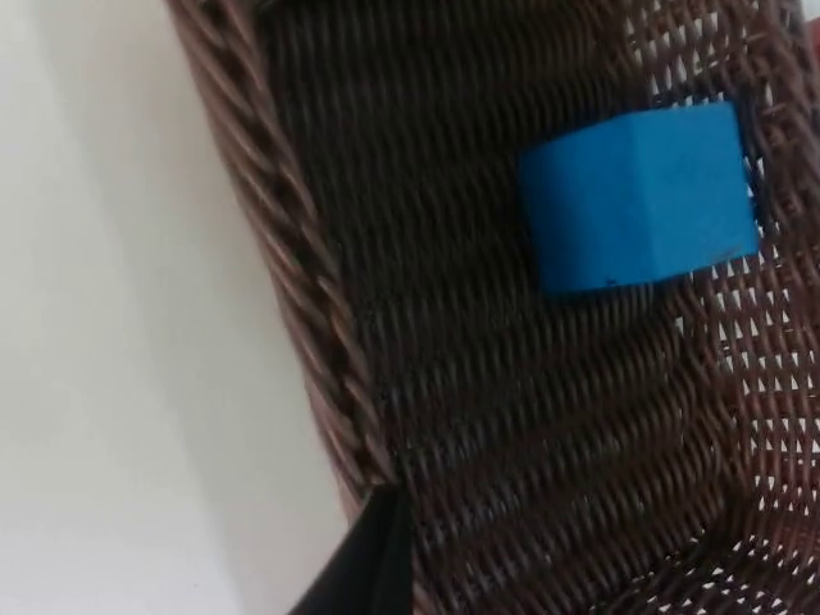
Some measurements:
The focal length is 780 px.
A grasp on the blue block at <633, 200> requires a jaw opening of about five centimetres.
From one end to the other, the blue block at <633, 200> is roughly eight centimetres.
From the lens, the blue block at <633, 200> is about twenty-three centimetres away.
